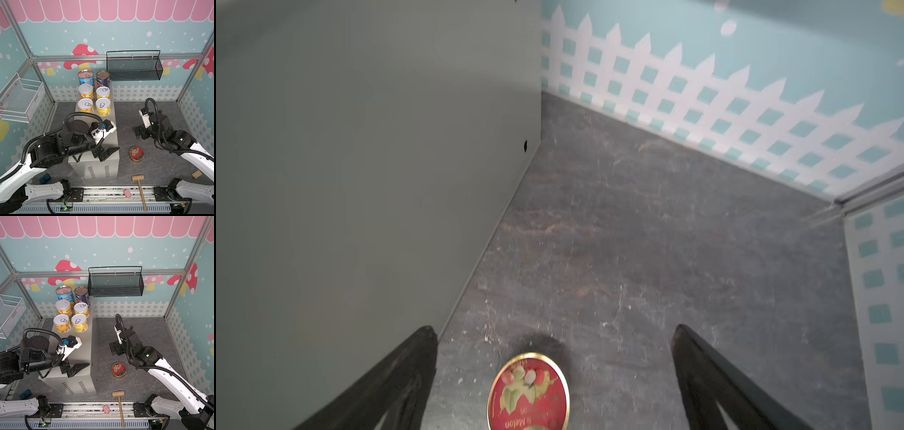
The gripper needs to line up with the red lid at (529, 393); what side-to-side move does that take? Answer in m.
left: 0.027 m
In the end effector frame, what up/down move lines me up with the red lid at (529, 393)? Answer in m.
down: 0.233 m
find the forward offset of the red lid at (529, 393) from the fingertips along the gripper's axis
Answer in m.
approximately 0.103 m
